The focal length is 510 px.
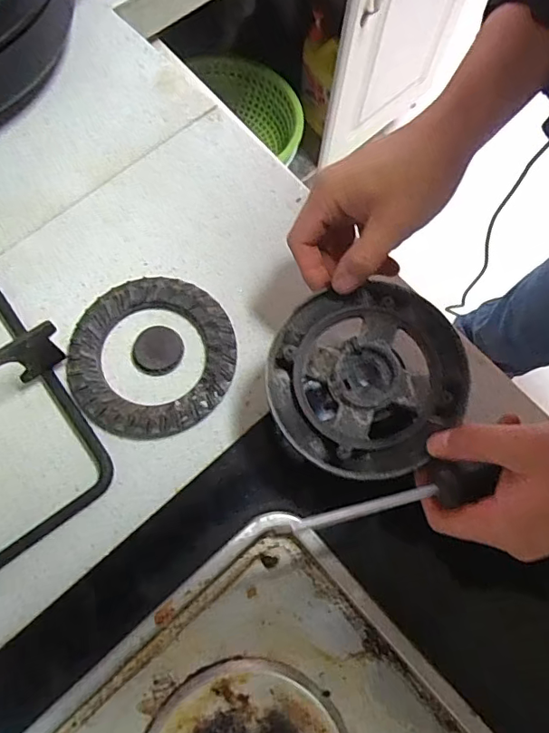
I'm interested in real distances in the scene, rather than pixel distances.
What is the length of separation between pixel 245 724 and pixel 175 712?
0.044m

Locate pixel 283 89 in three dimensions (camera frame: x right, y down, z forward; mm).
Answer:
(19, -606, 1107)

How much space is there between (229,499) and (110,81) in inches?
15.64

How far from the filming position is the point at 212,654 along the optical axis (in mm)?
328

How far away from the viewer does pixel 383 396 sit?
12.24 inches

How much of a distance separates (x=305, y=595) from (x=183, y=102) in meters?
0.434

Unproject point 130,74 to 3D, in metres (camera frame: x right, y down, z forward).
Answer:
(-0.136, -0.274, 0.475)

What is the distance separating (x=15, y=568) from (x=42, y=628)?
0.043 m

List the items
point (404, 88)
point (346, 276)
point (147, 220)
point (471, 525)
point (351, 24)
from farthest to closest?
point (404, 88) → point (351, 24) → point (147, 220) → point (346, 276) → point (471, 525)

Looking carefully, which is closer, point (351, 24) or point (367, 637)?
point (367, 637)

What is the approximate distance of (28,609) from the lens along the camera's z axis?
0.331 metres

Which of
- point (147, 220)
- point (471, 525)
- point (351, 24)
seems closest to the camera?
point (471, 525)

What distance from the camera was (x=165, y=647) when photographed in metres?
0.327

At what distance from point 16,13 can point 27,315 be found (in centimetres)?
22.6

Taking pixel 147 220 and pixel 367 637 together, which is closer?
pixel 367 637

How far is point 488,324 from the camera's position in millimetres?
701

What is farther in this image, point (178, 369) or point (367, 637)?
point (178, 369)

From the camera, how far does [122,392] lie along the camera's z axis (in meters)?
0.382

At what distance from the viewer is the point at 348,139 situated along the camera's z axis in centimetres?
121.8

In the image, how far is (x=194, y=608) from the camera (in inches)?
13.09

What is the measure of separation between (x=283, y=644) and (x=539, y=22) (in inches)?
15.67

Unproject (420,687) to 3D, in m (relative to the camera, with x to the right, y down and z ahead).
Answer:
(0.094, 0.206, 0.326)

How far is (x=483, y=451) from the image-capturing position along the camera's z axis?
0.273 m
